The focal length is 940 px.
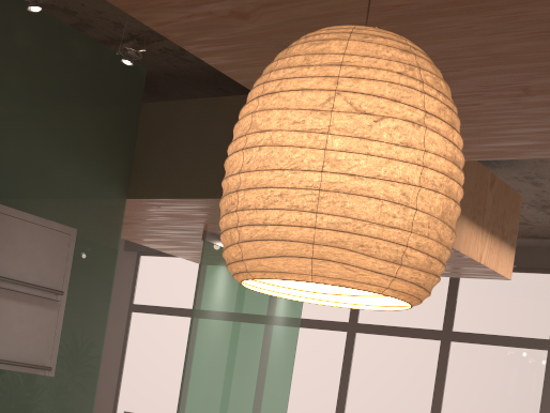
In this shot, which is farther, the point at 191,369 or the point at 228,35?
the point at 191,369

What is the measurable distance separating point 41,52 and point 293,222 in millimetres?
3869

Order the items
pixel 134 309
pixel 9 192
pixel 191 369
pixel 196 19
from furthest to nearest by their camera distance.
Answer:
pixel 134 309 > pixel 191 369 > pixel 9 192 > pixel 196 19

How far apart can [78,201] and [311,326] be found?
496 centimetres

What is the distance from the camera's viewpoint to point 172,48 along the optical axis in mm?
5349

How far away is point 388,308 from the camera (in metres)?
1.73

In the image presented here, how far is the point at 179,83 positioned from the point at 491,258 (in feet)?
7.38

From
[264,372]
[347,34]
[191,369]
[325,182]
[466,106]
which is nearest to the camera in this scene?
[325,182]

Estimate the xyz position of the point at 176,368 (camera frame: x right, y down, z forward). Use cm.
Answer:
(-113, 184, 1066)

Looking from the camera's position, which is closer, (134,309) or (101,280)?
(101,280)

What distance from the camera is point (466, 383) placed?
8.76m

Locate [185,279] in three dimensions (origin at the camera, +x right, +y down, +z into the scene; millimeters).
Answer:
(-1031, 841, 10896)

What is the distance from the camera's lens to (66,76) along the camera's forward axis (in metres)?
5.20

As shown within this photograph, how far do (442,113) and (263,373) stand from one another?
5.44 meters

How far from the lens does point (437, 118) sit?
5.08 feet

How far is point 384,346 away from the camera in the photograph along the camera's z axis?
9.31 meters

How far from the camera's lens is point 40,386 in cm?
498

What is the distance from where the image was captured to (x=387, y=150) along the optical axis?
149 cm

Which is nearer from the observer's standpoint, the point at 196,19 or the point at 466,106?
the point at 196,19

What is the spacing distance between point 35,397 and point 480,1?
3228 millimetres

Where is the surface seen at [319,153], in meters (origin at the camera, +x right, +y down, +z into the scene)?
(0.07, -0.08, 1.48)

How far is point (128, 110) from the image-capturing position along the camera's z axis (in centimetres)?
560

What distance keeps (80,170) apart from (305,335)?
501 cm
